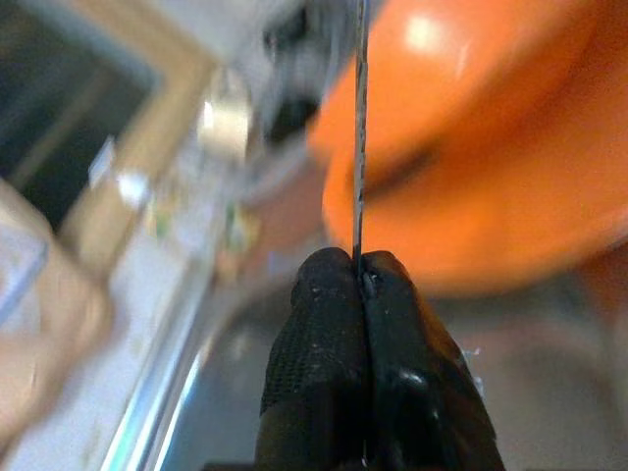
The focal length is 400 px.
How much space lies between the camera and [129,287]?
0.484 meters

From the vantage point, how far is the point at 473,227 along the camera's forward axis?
176 mm

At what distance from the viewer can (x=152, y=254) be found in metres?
0.515

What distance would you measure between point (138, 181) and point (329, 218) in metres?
0.259

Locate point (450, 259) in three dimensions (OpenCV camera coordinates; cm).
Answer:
(5.7, 1.0, 17.0)

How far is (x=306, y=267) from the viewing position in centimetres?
8.4

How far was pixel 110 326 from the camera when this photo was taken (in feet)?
1.491

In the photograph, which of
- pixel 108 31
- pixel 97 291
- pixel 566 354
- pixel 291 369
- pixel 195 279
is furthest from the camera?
pixel 108 31

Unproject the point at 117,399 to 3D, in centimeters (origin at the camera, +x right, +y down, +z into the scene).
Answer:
(-22.1, 18.1, 43.7)

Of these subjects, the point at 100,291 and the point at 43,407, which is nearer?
the point at 43,407

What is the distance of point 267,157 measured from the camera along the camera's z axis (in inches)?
20.02

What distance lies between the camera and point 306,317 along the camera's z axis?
0.068m

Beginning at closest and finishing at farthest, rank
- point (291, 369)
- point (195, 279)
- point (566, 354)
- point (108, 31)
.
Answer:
point (291, 369)
point (566, 354)
point (195, 279)
point (108, 31)

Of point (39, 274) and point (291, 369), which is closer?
point (291, 369)

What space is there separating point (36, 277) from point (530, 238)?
1.476 feet

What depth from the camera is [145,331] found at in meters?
0.479

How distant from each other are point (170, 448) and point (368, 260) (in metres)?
0.377

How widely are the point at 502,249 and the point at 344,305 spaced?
0.354 ft

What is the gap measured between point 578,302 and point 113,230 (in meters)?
0.504

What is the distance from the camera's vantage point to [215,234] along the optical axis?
0.439m

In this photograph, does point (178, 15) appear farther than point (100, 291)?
Yes

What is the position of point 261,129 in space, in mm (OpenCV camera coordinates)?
(-75, -146, 537)

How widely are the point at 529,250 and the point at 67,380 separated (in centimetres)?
46.0
